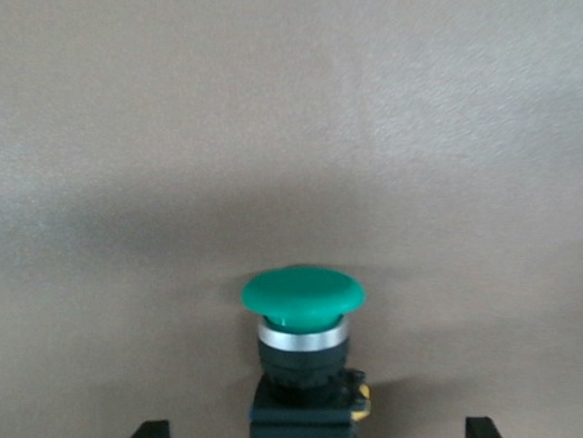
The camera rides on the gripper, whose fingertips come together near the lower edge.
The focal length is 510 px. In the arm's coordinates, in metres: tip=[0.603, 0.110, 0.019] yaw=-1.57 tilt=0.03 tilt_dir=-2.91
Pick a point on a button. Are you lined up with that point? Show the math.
Button: at (301, 361)
Spot straight below the gripper: (318, 428)
Error right in the picture ≈ -0.005 m
Error up in the picture ≈ 0.024 m
Picture right, in the arm's axes = (cos(yaw), sin(yaw)) = (cos(-1.57), sin(-1.57)) = (0.001, -1.000)
Picture up, in the arm's axes = (-sin(yaw), cos(yaw)) = (1.000, 0.001)
Move = error right * picture right + error up * picture up = -0.005 * (0.001, -1.000) + 0.024 * (1.000, 0.001) = (0.024, 0.005) m
Target = tip + move = (0.603, 0.110) + (0.024, 0.005) = (0.627, 0.115) m
Length of the move = sqrt(0.024^2 + 0.005^2) = 0.025 m
Lined up (within 0.02 m)? 0.025 >= 0.02, so no
